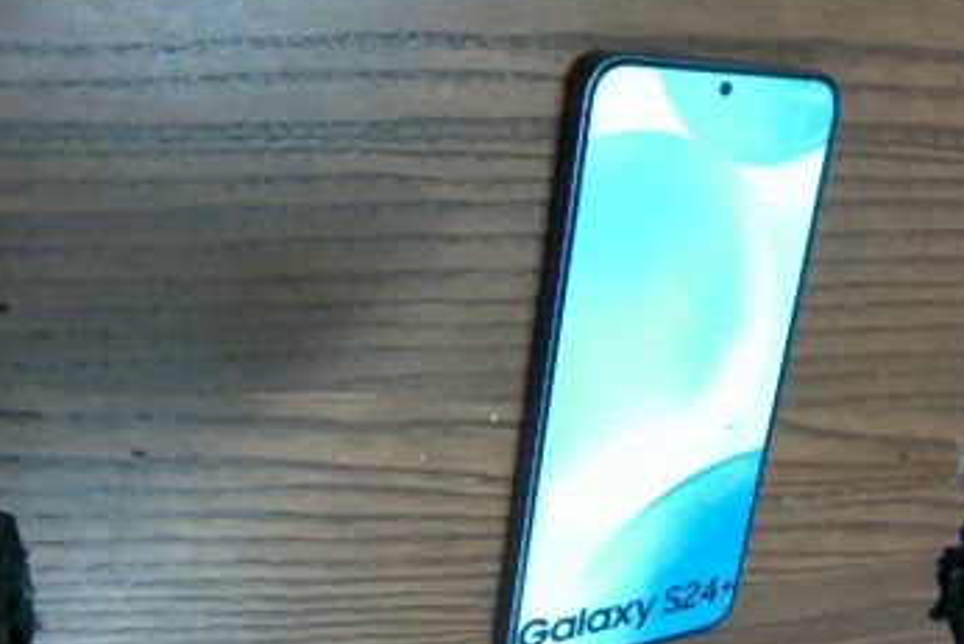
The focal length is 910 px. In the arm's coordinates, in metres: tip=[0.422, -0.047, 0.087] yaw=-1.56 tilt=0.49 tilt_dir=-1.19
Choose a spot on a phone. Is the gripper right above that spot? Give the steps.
Phone: pixel (697, 138)
Where the gripper would land: (244, 288)
Error right in the picture: about 0.102 m
Error up in the picture: about 0.025 m
Picture right, in the arm's axes = (cos(yaw), sin(yaw)) = (cos(-1.56), sin(-1.56)) = (0.011, -1.000)
Picture up, in the arm's axes = (-sin(yaw), cos(yaw)) = (1.000, 0.011)
Move = error right * picture right + error up * picture up = 0.102 * (0.011, -1.000) + 0.025 * (1.000, 0.011) = (0.026, -0.102) m
Goal = tip + move = (0.422, -0.047) + (0.026, -0.102) = (0.448, -0.149) m
Length of the move = sqrt(0.026^2 + (-0.102)^2) = 0.105 m
Lined up (within 0.02 m)? 0.105 >= 0.02, so no
